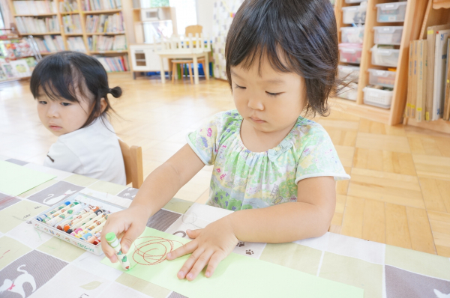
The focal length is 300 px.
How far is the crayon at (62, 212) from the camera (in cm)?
46.9
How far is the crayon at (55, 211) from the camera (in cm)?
46.8
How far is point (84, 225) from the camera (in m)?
0.446
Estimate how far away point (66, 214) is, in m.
0.463
